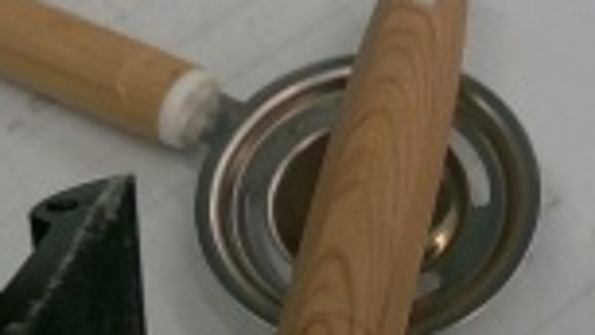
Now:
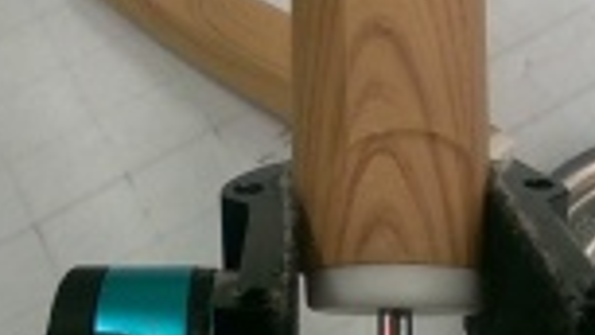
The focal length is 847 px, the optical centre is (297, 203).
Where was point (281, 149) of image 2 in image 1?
[30, 116]
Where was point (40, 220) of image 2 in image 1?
out of view
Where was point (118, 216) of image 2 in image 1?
out of view
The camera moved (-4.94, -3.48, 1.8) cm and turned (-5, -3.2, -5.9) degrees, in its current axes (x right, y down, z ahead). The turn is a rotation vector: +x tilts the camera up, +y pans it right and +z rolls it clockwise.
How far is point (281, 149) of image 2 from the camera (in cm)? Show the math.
In image 1: (30, 116)
Lens distortion: small
With the camera's turn undone = (30, 116) rotated by (5, 3.2, 5.9) degrees = (92, 18)
Disparity in x = 92 - 281 = -189 px
Pixels from centre = 92 - 297 = -205 px
Depth = (focal length * move right - pixels from centre * move ahead) / disparity = (847 * (-4.94) - (-205) * 1.8) / (-189) = (-4184.18 - (-369)) / (-189) = -3815.18 / (-189) = 20.2 cm
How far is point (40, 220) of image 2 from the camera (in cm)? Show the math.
In image 1: out of view, so can't triangulate
Depth by eye ~ 19.6 cm
